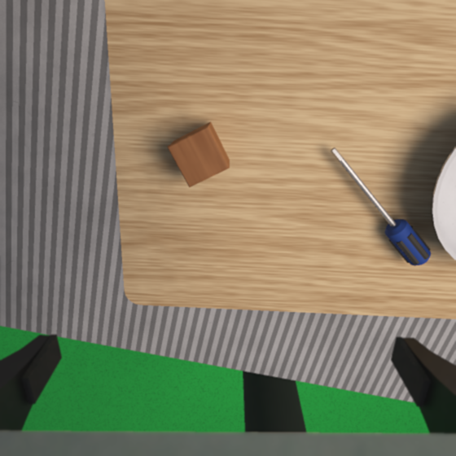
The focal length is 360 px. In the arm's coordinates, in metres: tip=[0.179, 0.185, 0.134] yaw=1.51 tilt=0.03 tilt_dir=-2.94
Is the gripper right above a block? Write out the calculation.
Block: pixel (199, 155)
Spot straight below the gripper: (229, 185)
Error right in the image ~ -0.020 m
Error up in the image ~ 0.029 m
Image right, in the arm's axes = (cos(yaw), sin(yaw)) = (cos(1.51), sin(1.51)) = (0.061, 0.998)
Image up, in the arm's axes = (-sin(yaw), cos(yaw)) = (-0.998, 0.061)
Move = error right * image right + error up * image up = -0.020 * (0.061, 0.998) + 0.029 * (-0.998, 0.061) = (-0.030, -0.018) m
Goal = tip + move = (0.179, 0.185) + (-0.030, -0.018) = (0.149, 0.167) m
Length of the move = sqrt((-0.030)**2 + (-0.018)**2) = 0.035 m
Lined up (within 0.02 m)? 0.035 >= 0.02, so no
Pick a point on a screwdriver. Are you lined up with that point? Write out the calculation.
Screwdriver: pixel (396, 227)
Spot straight below the gripper: (229, 185)
Error right in the image ~ 0.127 m
Error up in the image ~ -0.027 m
Image right, in the arm's axes = (cos(yaw), sin(yaw)) = (cos(1.51), sin(1.51)) = (0.061, 0.998)
Image up, in the arm's axes = (-sin(yaw), cos(yaw)) = (-0.998, 0.061)
Move = error right * image right + error up * image up = 0.127 * (0.061, 0.998) + (-0.027) * (-0.998, 0.061) = (0.035, 0.125) m
Goal = tip + move = (0.179, 0.185) + (0.035, 0.125) = (0.214, 0.310) m
Length of the move = sqrt(0.035**2 + 0.125**2) = 0.130 m
Lined up (within 0.02 m)? 0.130 >= 0.02, so no
